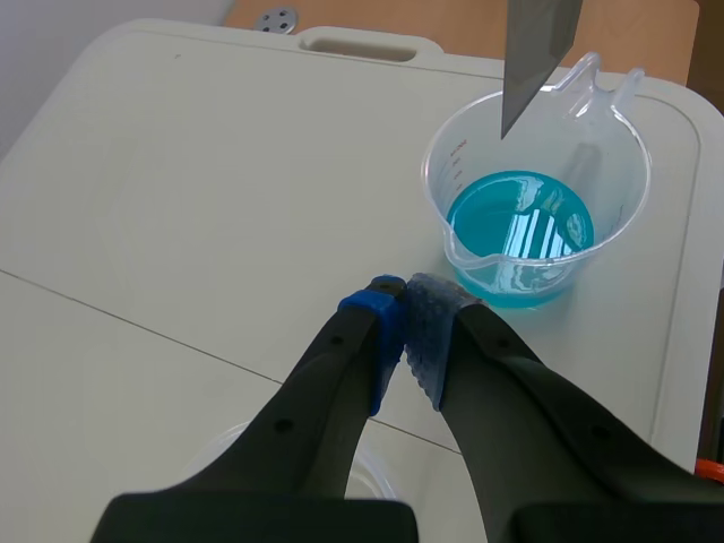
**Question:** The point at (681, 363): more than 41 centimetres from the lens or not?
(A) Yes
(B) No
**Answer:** B

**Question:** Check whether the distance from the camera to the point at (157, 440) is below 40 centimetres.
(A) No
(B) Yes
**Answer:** B

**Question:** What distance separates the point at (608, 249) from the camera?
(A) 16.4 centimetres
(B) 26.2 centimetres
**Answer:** B

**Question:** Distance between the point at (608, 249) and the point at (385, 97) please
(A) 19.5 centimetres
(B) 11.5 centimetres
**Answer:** A

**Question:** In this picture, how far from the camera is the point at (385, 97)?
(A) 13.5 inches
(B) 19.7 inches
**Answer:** A

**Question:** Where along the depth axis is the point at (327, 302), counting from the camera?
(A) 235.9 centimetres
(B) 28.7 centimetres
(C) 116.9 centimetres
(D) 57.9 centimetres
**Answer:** B

